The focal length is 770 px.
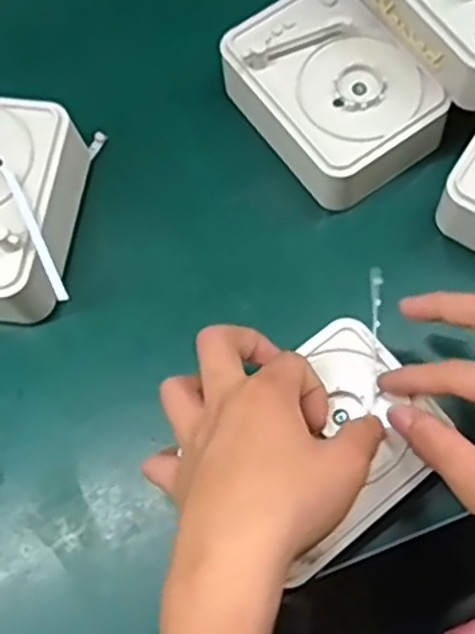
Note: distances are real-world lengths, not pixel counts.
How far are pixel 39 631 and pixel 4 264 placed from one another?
202 millimetres

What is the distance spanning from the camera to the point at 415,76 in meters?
0.468

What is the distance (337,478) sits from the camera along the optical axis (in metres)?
0.318

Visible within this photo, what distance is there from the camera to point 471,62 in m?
0.423

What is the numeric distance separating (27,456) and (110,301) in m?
0.107

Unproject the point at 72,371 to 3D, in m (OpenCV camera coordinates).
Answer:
(-0.099, 0.034, 0.477)

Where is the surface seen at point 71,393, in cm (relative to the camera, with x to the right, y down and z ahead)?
(-9.8, 4.7, 46.9)

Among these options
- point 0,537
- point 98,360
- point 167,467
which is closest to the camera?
point 167,467

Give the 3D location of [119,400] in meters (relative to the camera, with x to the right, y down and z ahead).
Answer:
(-0.069, 0.050, 0.464)

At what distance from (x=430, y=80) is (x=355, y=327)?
16.8cm

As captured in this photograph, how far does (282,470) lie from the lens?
31.5 cm

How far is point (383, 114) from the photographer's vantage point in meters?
0.458

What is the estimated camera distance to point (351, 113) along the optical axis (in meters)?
0.461

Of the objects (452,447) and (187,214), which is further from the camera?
(187,214)

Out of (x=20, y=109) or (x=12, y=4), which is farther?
(x=12, y=4)

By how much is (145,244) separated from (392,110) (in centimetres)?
17.6

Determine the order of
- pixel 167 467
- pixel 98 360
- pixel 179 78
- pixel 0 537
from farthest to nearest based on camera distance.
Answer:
pixel 179 78
pixel 98 360
pixel 0 537
pixel 167 467

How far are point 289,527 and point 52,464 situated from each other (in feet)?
0.629

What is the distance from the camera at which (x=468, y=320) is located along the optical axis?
1.235 feet

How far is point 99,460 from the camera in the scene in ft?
1.466

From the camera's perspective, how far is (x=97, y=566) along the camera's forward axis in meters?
0.424

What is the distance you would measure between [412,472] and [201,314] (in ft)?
0.560

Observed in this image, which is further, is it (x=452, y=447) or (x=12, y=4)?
(x=12, y=4)
